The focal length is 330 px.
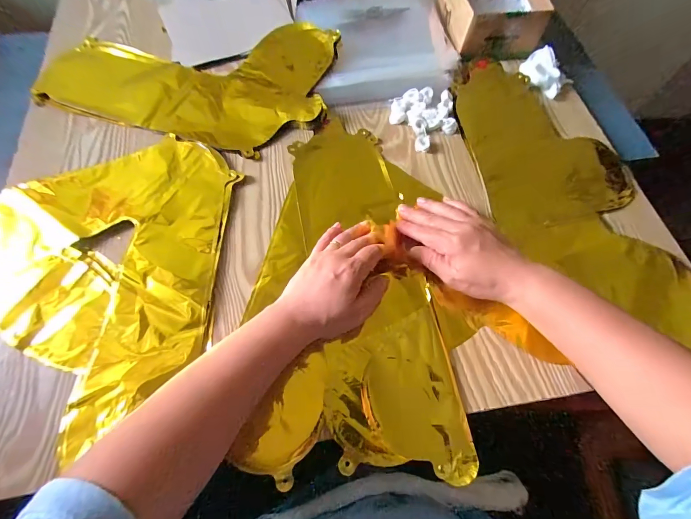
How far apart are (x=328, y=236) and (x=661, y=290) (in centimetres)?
37.6

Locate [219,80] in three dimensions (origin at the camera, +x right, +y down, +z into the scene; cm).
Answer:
(-19.4, -27.5, 50.4)

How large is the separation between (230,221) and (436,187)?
0.864 ft

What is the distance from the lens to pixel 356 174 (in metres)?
0.43

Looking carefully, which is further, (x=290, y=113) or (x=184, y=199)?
(x=290, y=113)

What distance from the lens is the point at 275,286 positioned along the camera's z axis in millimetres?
363

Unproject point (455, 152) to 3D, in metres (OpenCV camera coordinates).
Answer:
(0.152, -0.148, 0.451)

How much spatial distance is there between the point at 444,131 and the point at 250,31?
0.39 metres

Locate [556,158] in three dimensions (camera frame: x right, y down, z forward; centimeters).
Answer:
(29.6, -14.2, 46.0)

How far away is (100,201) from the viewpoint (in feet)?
1.28

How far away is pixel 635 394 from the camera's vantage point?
0.25 metres

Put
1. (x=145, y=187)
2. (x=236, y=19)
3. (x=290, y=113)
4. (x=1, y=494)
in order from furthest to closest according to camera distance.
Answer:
(x=236, y=19) → (x=290, y=113) → (x=145, y=187) → (x=1, y=494)

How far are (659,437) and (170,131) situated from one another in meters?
0.60

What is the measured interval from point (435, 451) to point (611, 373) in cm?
15.8

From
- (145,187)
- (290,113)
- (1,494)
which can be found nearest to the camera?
(1,494)

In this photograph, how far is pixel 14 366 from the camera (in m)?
0.33

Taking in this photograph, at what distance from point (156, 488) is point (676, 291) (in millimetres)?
521

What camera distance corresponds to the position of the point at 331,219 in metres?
0.40

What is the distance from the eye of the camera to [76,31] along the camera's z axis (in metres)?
0.55

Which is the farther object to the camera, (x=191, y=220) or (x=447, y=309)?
(x=191, y=220)

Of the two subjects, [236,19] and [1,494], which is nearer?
[1,494]

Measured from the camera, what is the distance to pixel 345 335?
342 millimetres

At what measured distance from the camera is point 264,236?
39.1 centimetres
